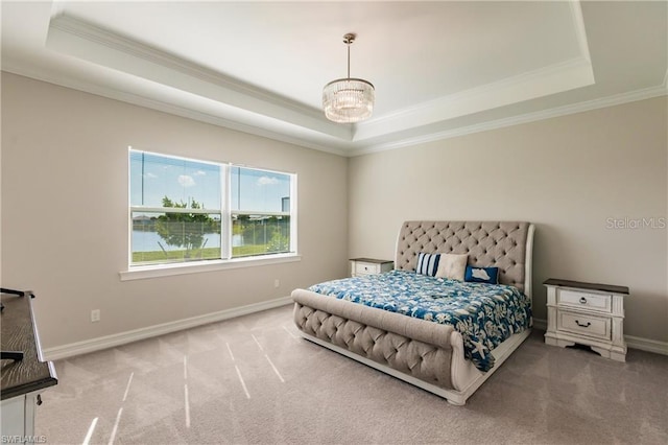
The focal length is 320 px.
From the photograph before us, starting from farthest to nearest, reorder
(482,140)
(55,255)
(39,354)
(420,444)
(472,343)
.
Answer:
1. (482,140)
2. (55,255)
3. (472,343)
4. (420,444)
5. (39,354)

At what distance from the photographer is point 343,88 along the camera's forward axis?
2.60m

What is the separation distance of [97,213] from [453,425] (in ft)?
11.9

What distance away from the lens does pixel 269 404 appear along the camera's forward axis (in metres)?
2.28

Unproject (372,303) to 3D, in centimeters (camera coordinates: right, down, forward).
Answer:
(34, 72, 284)

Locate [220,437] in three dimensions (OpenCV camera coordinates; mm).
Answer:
(-687, 1301, 1947)

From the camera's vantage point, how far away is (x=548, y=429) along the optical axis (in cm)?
201

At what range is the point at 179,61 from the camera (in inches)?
123

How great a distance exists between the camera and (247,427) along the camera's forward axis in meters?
2.03

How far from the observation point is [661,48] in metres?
2.44

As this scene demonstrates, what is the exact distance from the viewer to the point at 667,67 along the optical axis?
9.01 feet

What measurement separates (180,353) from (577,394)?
3.40 m

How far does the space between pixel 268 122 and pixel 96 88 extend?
181cm

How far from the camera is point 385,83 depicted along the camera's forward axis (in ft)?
11.9

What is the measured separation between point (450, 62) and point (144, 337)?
428 centimetres

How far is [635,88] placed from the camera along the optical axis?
10.3ft

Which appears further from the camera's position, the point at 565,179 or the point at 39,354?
the point at 565,179

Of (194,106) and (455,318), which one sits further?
(194,106)

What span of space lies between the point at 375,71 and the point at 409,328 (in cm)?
255

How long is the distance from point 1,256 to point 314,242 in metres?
3.66

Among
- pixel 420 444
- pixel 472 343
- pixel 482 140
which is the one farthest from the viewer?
pixel 482 140

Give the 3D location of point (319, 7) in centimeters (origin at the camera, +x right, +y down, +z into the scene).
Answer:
(-10, -158, 236)

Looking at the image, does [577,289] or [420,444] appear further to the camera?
[577,289]
